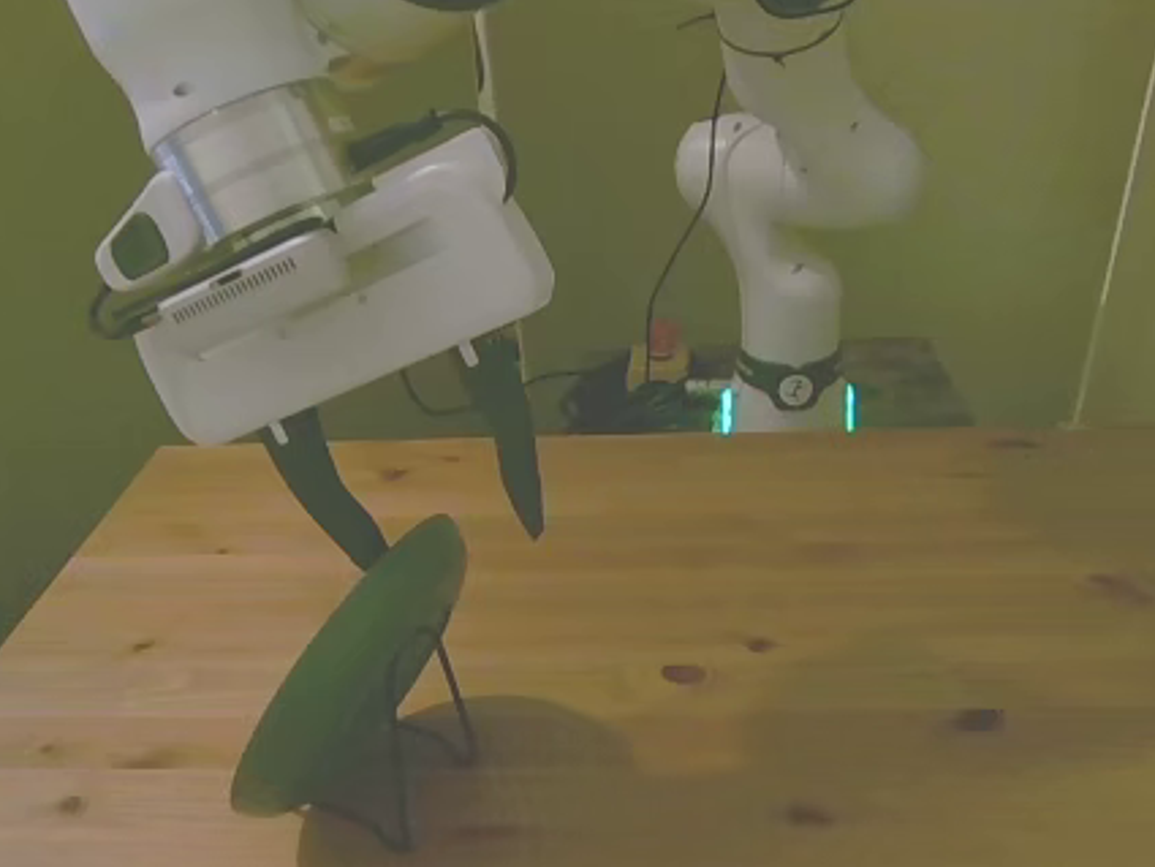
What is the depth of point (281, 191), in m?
0.440
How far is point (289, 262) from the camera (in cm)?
47.2
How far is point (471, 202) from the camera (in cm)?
44.6
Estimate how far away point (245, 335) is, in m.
0.491
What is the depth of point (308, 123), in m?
0.444
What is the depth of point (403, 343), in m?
0.477
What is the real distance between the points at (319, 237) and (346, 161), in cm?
3.4
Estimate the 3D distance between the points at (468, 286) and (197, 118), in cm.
12.5
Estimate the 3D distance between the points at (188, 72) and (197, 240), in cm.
6.7
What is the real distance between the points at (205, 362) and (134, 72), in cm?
12.8
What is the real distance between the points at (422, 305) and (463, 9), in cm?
13.1
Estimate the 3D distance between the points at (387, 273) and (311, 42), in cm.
11.3
